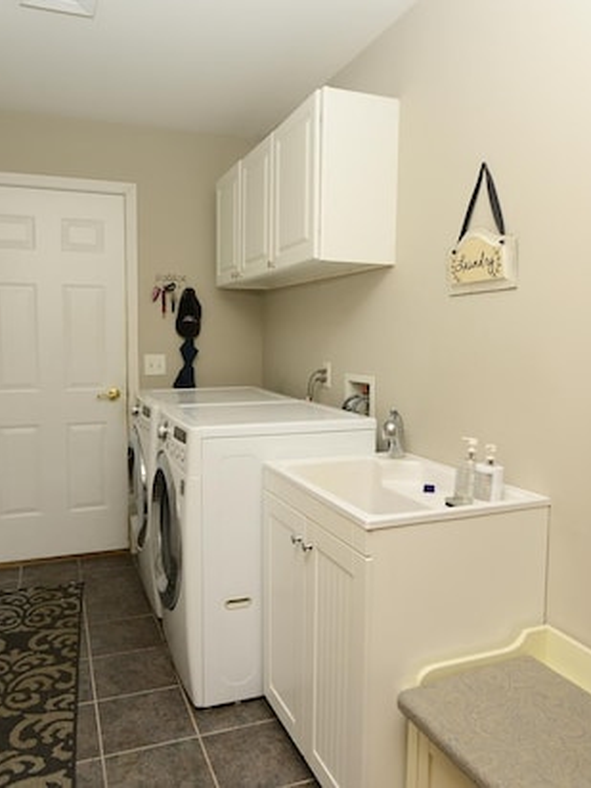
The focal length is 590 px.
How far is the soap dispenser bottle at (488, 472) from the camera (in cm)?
162.3
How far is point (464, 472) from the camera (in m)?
1.667
